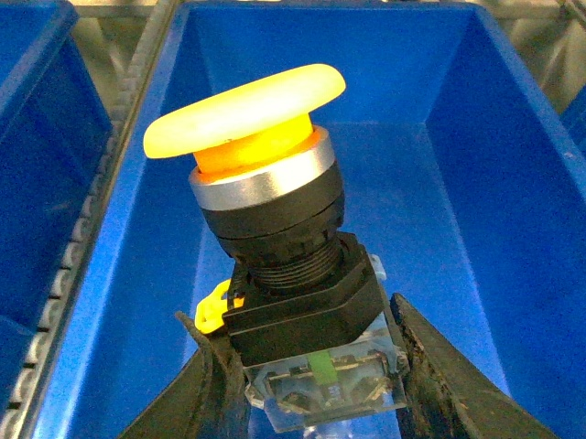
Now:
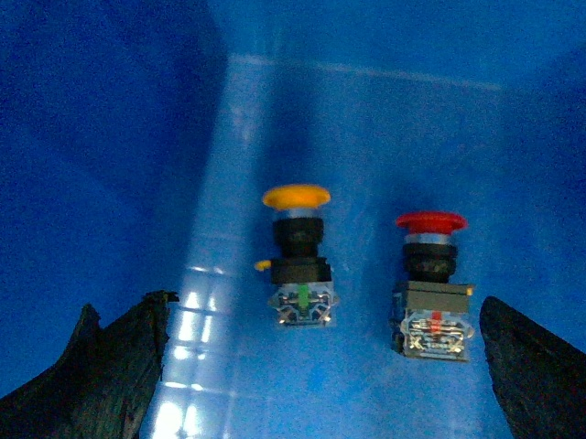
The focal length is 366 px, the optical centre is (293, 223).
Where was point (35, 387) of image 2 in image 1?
on the gripper
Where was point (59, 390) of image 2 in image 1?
on the gripper
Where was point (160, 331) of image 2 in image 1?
on the gripper
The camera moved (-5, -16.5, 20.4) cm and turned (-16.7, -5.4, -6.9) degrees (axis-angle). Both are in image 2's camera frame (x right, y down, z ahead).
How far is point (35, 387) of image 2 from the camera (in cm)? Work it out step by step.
In image 1: it moves with the camera, so can't triangulate
Estimated depth ~ 6.5 cm
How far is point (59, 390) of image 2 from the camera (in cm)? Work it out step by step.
In image 1: it moves with the camera, so can't triangulate
Estimated depth ~ 6.4 cm
